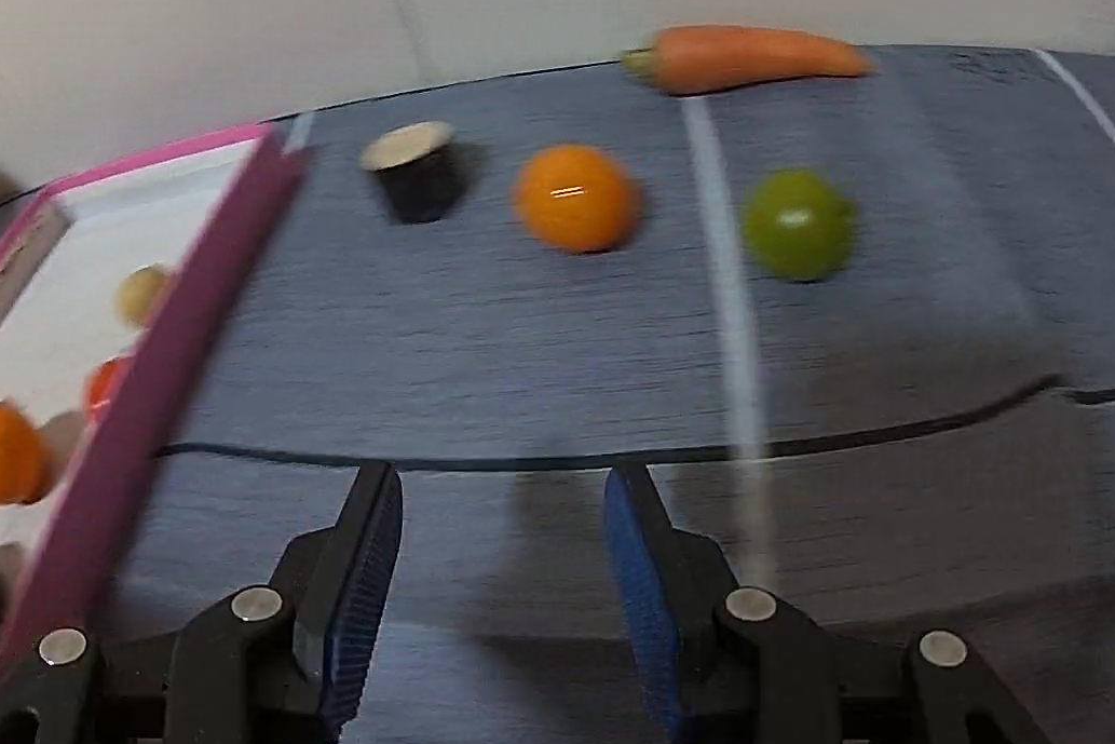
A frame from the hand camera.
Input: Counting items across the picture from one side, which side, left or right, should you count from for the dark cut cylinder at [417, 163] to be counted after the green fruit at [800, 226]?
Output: right
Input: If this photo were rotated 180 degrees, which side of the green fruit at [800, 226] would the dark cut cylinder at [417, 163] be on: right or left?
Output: right
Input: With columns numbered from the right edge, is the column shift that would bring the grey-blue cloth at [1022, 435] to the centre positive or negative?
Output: positive
